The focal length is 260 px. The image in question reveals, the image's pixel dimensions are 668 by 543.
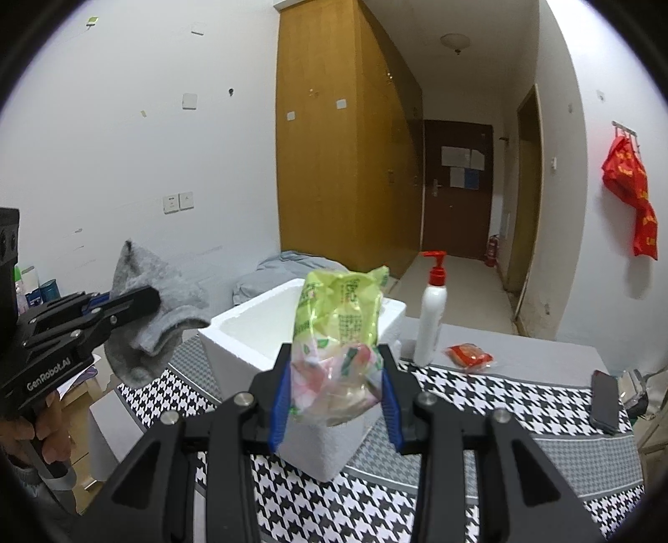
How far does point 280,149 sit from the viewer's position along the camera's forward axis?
1508 millimetres

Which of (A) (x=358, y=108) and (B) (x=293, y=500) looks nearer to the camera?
(B) (x=293, y=500)

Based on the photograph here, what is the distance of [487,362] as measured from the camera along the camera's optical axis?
1.254 ft

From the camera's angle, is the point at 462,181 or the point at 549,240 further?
the point at 462,181

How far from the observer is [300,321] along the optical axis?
107mm

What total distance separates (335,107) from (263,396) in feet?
5.205

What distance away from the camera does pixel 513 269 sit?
2.288 m

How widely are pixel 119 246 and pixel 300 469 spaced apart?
1.091 m

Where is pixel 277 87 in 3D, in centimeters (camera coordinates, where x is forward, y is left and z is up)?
(133.2, 38.6, 134.6)

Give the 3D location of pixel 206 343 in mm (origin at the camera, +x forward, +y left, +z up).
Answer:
(242, 135, -63)

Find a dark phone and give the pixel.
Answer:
[606, 401]

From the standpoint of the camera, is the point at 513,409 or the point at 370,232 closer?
the point at 513,409

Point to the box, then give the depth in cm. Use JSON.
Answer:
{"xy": [242, 330], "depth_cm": 29.1}

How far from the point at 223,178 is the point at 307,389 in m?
1.417

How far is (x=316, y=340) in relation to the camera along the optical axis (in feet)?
0.328

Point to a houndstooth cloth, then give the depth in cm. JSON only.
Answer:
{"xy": [501, 401], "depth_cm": 31.2}

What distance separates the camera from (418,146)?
9.528 feet

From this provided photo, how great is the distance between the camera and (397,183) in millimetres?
2147

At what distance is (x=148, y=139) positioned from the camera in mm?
767

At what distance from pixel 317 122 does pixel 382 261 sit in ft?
3.894

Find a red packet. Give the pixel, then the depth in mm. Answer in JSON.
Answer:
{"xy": [470, 355], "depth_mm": 399}
